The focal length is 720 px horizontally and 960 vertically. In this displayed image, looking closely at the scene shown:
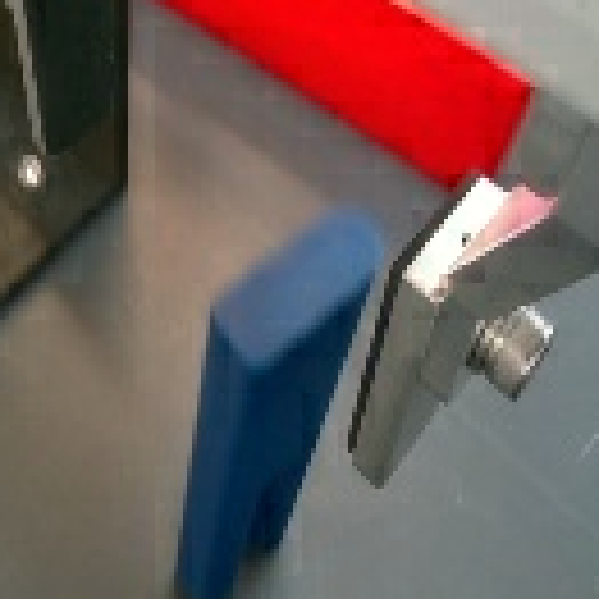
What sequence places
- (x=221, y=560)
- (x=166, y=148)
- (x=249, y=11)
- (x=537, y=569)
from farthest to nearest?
(x=249, y=11), (x=166, y=148), (x=537, y=569), (x=221, y=560)

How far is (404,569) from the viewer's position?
23.2cm

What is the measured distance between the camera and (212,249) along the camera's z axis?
28.0cm

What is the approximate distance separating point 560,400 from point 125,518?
0.533 feet

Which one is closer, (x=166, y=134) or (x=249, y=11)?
(x=166, y=134)

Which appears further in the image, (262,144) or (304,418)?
(262,144)

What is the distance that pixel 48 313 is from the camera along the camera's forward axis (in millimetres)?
249

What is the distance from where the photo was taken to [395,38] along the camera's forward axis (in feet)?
0.983

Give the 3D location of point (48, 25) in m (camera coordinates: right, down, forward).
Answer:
(-0.056, -0.046, 0.156)

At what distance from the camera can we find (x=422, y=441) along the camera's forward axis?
10.11 inches

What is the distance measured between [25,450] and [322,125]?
6.75 inches

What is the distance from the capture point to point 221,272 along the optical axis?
27.5 cm

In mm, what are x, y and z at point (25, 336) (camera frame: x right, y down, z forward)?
(-97, 9, 242)

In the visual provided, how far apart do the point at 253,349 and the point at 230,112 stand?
198 mm

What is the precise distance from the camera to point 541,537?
0.249 meters

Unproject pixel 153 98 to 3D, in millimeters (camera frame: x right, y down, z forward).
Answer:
(-65, -66, 315)

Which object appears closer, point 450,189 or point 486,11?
point 486,11

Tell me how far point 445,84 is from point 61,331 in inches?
6.52

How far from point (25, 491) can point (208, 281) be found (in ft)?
0.303

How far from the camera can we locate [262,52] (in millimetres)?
333

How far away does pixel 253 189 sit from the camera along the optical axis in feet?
0.983

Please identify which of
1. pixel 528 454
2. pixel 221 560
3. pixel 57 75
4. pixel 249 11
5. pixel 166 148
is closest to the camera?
pixel 57 75

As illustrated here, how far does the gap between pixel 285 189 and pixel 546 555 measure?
5.62 inches
